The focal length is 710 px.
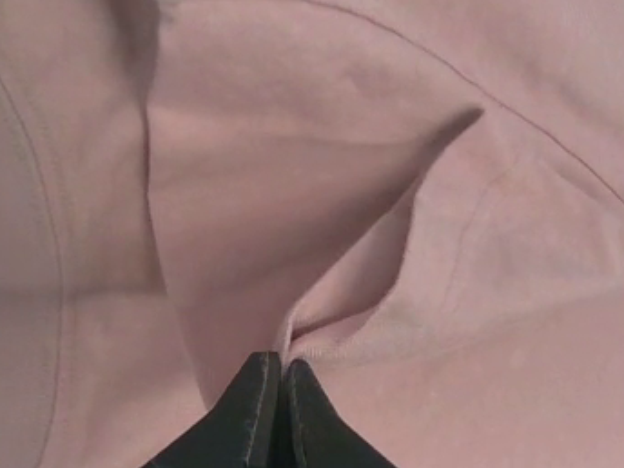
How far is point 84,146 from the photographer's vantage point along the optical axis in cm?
19.9

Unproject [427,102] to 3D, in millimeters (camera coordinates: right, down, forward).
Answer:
(37, -42, 234)

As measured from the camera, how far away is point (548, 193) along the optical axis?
257mm

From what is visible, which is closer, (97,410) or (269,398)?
(269,398)

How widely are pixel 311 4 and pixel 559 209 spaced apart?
0.381ft

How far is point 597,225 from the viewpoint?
267 mm

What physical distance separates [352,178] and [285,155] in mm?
24

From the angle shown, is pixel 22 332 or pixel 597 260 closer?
pixel 22 332

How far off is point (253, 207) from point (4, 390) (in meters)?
0.090

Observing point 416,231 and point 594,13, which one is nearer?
point 416,231

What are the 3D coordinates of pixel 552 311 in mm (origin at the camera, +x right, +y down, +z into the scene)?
(90, 29, 268)

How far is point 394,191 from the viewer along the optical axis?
9.32 inches

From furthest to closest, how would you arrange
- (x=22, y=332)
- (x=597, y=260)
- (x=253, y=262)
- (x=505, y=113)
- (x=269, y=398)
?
(x=597, y=260), (x=505, y=113), (x=253, y=262), (x=22, y=332), (x=269, y=398)

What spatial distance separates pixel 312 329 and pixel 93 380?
0.069 metres

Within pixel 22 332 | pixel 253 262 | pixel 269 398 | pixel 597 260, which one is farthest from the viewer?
pixel 597 260

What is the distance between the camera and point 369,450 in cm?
9.2

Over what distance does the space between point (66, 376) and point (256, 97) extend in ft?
0.327

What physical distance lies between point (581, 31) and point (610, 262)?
8.5cm

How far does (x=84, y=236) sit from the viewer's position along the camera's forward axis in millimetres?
202

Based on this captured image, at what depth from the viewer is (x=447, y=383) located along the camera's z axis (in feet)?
0.851

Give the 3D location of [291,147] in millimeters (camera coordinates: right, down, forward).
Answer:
(-7, -26, 221)

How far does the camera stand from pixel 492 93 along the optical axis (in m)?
0.245

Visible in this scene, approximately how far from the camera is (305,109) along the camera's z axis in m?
0.220
